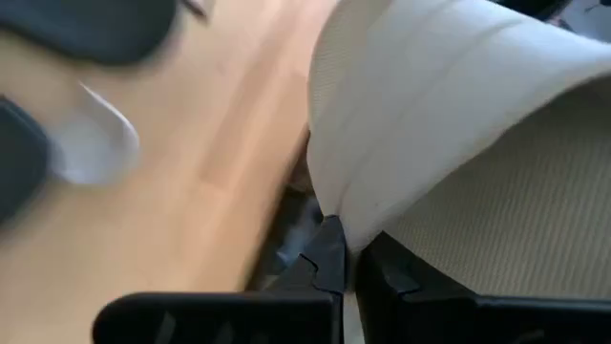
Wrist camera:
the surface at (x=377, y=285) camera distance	6.4 cm.
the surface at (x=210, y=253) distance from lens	33.7 cm.
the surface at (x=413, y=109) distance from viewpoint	9.0 cm.
